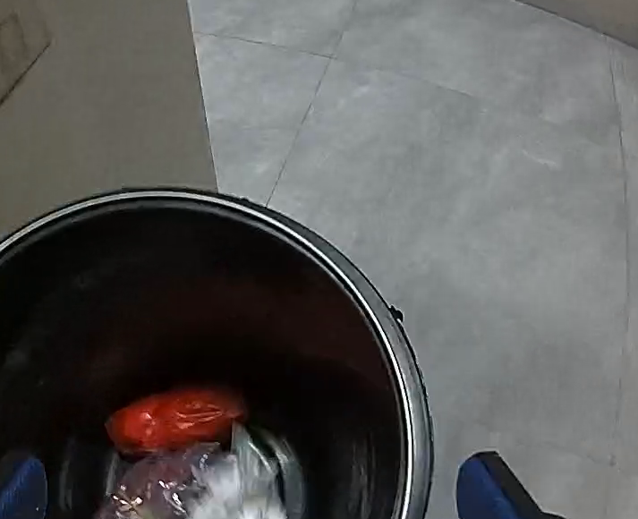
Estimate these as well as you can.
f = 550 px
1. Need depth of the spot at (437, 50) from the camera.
131.8 cm
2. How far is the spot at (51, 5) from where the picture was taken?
35.2 cm
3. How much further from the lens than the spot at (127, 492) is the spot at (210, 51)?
92.1 cm
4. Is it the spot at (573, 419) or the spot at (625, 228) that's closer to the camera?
the spot at (573, 419)
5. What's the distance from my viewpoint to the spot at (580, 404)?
89.3 cm
